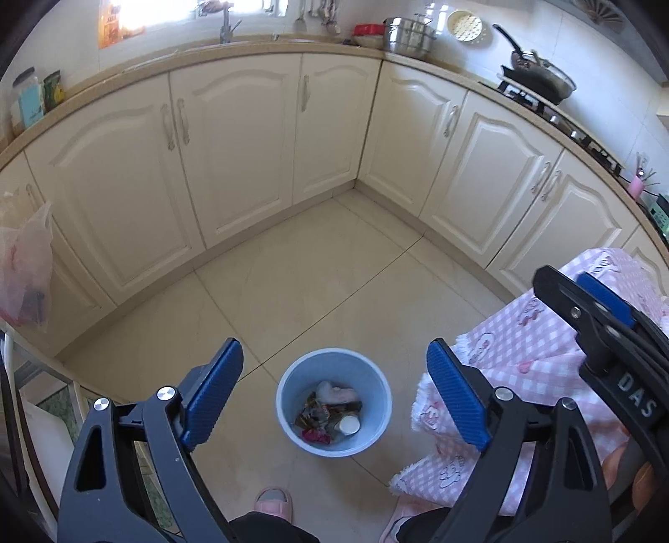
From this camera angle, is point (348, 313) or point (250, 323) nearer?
point (250, 323)

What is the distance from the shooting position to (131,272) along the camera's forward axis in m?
0.694

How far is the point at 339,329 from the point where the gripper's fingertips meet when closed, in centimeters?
77.4

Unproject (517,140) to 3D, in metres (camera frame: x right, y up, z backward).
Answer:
(0.648, 0.466, -0.656)

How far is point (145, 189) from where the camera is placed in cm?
57.5

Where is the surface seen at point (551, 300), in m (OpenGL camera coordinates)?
(0.110, -0.014, -0.096)

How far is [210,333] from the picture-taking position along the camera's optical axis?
802mm

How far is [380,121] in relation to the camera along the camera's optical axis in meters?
1.048

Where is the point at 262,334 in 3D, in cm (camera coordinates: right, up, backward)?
(-24.3, -21.1, -83.4)

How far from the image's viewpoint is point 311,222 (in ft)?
3.925

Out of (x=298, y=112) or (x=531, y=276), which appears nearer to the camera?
(x=298, y=112)

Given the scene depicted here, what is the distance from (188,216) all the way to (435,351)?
2.885 feet

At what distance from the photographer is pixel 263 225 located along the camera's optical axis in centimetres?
108.5

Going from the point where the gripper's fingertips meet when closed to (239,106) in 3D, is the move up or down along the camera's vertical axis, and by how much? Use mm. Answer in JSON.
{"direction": "up", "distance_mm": 530}

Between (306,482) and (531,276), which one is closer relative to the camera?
(306,482)

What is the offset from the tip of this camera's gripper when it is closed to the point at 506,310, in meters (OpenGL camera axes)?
(0.327, -0.038, -0.277)

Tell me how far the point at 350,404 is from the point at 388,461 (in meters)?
0.231

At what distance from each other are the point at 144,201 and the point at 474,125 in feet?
3.771

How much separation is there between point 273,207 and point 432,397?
92.2cm

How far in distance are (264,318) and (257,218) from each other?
1.366ft

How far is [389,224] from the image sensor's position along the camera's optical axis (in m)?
1.266

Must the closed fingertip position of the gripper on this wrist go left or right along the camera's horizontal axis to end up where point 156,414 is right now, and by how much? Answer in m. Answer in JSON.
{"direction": "left", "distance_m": 0.051}

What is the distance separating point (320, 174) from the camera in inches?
44.33

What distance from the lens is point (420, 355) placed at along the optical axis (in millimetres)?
856

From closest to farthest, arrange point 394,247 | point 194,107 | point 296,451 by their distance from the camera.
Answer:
1. point 194,107
2. point 296,451
3. point 394,247

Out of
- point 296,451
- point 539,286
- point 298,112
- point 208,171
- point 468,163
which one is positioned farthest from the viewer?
point 468,163

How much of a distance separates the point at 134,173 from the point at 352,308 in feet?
2.801
